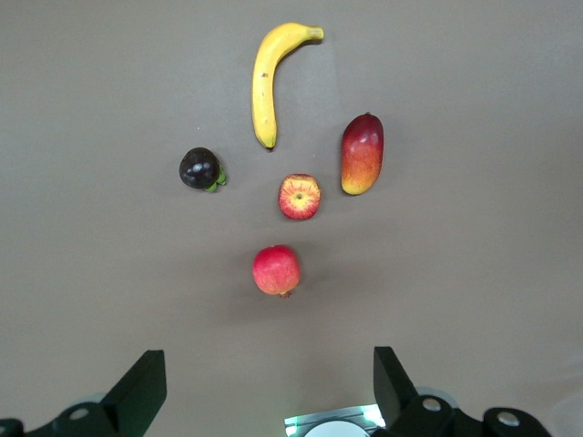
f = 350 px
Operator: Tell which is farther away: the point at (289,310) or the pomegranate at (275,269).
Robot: the point at (289,310)
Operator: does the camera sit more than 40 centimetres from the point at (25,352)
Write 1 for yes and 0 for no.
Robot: 1
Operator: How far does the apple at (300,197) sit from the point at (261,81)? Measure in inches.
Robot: about 6.9 inches
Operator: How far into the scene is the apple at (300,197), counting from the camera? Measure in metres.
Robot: about 0.519 metres
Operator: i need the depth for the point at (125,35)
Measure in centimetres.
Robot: about 52.1 centimetres
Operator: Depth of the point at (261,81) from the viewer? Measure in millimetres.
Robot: about 507 millimetres
